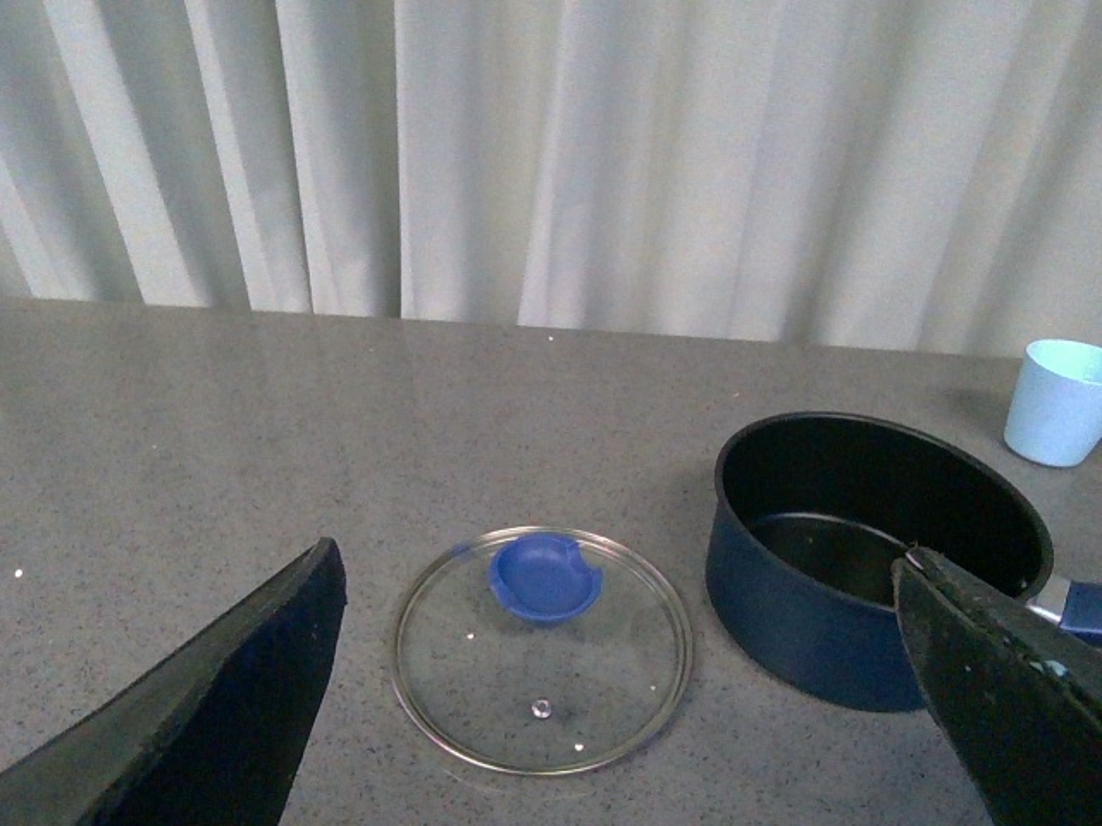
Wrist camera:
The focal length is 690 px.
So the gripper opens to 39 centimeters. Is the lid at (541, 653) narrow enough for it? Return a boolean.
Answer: true
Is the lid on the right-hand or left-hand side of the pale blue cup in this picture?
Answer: left
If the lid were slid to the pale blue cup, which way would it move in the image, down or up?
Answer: up
